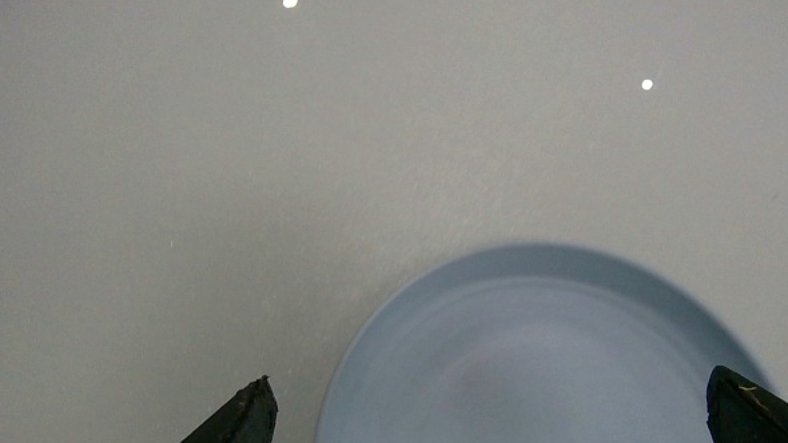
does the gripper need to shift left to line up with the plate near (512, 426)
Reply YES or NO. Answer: NO.
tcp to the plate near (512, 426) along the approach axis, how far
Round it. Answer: 9cm.
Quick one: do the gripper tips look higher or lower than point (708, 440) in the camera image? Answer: Higher.
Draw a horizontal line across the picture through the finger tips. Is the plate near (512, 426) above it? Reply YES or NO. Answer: NO.
